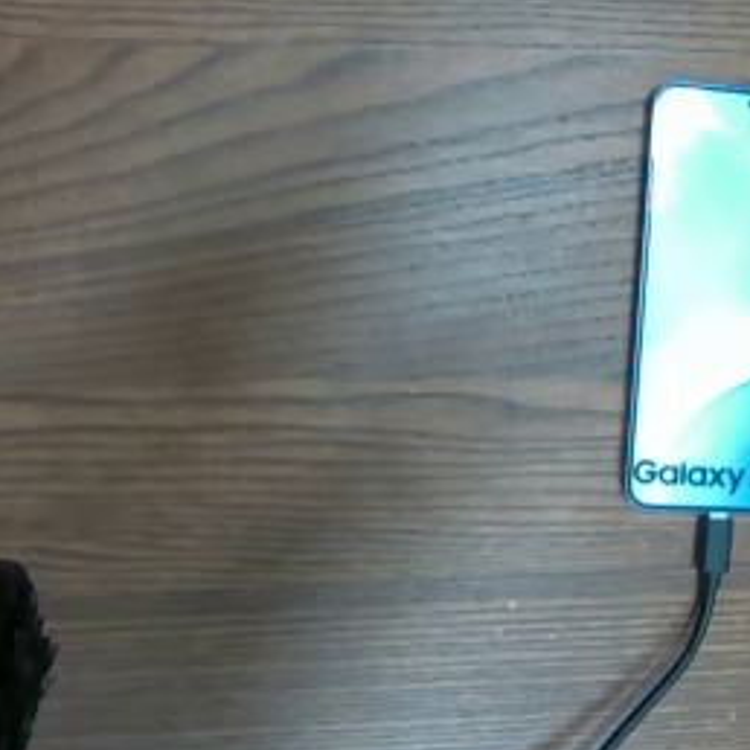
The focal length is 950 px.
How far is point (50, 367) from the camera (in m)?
0.326
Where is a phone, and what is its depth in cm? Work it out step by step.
Position in the image: (731, 327)
Edges: (719, 509), (748, 92)
Size in pixels = √((748 − 719)² + (509 − 92)²) = 418 px
Actual size ≈ 15.6 cm
Distance = focal length × actual size / size in pixels = 950 × 15.6 / 418 = 35.5 cm
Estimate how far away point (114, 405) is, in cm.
32.9
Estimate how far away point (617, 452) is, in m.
0.355
